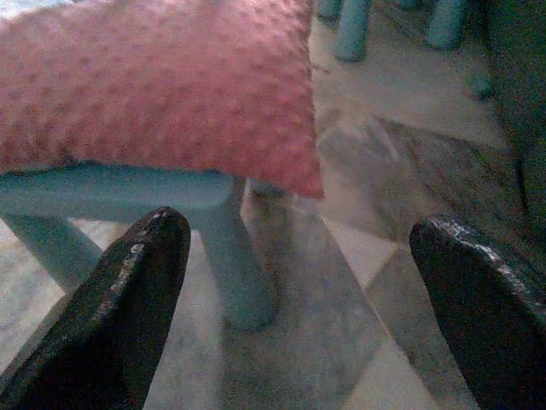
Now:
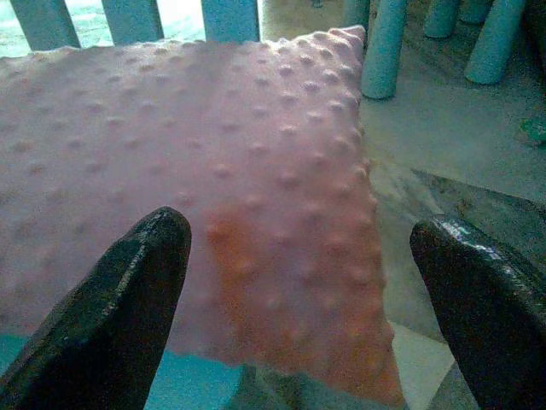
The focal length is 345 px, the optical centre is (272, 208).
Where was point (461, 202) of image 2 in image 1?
[412, 141]
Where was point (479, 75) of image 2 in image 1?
[436, 40]
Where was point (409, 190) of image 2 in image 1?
[371, 132]
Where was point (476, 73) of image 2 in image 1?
[433, 38]
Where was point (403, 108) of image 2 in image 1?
[371, 67]
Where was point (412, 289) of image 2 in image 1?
[367, 204]
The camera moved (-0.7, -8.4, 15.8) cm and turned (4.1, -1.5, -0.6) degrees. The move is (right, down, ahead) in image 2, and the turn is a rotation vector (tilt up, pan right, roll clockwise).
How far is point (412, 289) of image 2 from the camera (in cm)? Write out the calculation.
Same point in image 1: (367, 204)
Lens distortion: small
Corrected for the turn = (367, 204) rotated by (-4.1, 1.5, 0.6) degrees = (377, 230)
Parallax in y = 230 - 289 = -59 px
Pixels from centre = 230 - 208 = 22 px
Depth = (focal length × move down - pixels from centre × move ahead) / parallax = (345 × (-8.4) - 22 × 15.8) / (-59) = (-2898 - 347.6) / (-59) = -3245.6 / (-59) = 55.0 cm
